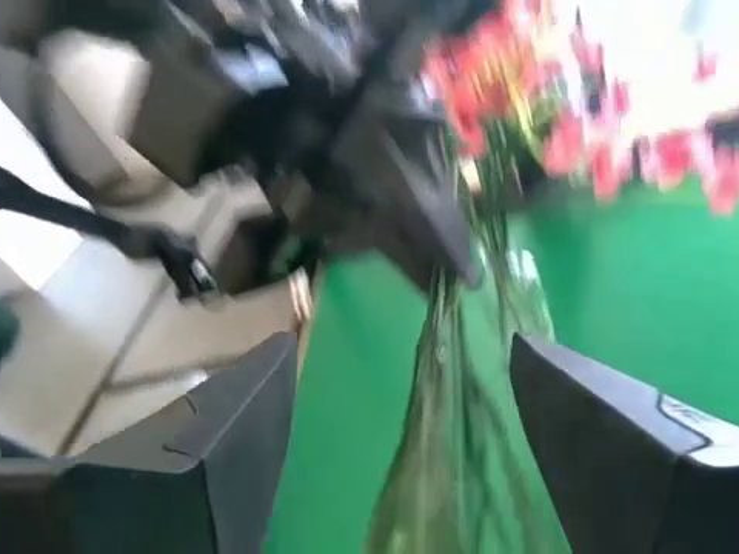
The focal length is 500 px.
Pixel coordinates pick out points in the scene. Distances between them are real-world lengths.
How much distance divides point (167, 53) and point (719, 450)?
16.8cm

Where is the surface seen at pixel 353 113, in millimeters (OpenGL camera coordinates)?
(-6, 60, -184)

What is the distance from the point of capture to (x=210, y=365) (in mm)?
2123

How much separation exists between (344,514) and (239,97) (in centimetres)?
41.2

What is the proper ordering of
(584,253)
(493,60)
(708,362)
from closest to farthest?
(493,60), (708,362), (584,253)

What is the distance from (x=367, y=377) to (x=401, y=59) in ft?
1.475

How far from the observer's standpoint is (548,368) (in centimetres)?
9.0

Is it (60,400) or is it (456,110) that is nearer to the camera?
(456,110)

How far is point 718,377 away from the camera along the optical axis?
0.421m

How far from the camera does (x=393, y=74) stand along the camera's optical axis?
184 millimetres

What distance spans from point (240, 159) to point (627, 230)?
1.739 ft

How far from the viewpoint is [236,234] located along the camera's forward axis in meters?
0.236

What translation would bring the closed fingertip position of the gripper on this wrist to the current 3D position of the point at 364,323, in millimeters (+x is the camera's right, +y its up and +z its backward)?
(-17, -43, -552)

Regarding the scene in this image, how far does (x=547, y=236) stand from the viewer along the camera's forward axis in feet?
2.112

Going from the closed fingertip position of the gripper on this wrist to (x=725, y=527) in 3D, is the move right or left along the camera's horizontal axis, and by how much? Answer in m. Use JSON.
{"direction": "right", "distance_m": 0.028}

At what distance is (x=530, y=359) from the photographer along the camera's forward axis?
9.9 centimetres

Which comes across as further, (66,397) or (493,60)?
(66,397)

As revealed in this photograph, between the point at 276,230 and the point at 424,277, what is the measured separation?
3.16 inches

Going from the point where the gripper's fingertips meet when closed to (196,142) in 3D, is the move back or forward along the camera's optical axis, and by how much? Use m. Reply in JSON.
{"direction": "forward", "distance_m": 0.062}

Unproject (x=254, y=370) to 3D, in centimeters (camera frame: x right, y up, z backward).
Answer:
(-1.9, -1.6, -8.4)

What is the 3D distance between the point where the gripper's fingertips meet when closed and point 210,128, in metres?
0.112

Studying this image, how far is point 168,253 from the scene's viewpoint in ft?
2.755

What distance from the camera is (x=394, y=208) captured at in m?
0.193

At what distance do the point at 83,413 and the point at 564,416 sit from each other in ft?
8.459

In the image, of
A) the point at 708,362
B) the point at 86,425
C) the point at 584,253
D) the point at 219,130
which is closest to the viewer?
the point at 219,130

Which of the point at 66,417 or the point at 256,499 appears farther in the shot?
the point at 66,417

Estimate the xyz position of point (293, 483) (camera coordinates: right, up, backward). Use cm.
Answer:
(-7.9, -21.4, -51.8)
